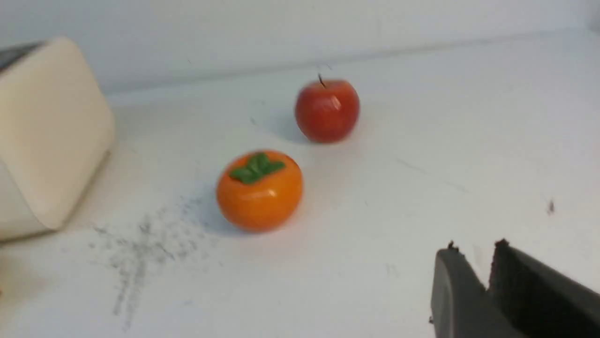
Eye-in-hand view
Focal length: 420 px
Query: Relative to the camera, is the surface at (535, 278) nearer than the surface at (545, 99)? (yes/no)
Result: Yes.
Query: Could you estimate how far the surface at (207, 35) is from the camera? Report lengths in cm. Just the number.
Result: 76.5
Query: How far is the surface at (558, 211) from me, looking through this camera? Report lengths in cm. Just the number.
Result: 36.4
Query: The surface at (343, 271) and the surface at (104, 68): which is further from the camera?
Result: surface at (104, 68)
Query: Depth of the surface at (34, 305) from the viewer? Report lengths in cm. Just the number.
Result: 36.7
